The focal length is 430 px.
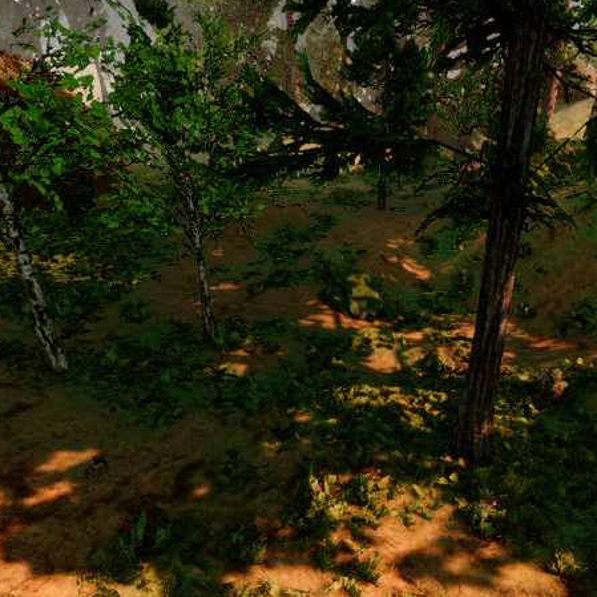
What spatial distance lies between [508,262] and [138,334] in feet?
29.3

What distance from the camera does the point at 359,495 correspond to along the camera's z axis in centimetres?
573

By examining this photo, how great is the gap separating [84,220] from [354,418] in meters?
17.8

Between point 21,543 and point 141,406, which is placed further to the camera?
point 141,406

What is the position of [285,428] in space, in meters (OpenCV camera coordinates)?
(-0.20, 2.30, 7.30)

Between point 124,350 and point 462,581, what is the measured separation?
8359 millimetres

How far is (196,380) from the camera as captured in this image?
868 centimetres

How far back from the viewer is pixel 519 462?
6245mm

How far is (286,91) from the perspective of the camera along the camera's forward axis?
5586cm

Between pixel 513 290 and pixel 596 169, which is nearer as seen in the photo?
pixel 596 169

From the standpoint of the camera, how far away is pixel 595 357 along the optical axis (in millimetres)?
8661

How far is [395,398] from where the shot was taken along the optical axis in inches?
321

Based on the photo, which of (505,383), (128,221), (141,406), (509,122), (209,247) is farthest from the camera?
(128,221)

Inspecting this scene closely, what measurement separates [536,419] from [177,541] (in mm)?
6282

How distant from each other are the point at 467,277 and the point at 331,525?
406 inches

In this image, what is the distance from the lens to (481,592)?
13.8ft

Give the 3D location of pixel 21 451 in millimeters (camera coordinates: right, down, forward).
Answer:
(-4374, 2478, 6971)

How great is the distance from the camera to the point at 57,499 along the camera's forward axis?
5.98 metres

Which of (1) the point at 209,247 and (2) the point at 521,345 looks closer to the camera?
(2) the point at 521,345

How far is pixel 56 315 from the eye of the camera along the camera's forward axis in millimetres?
12054

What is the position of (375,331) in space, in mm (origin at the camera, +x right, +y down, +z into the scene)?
(2066, 913, 10988)

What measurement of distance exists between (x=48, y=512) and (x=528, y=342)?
10.4m

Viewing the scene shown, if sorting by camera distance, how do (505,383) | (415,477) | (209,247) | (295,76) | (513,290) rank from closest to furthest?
(415,477)
(505,383)
(513,290)
(209,247)
(295,76)
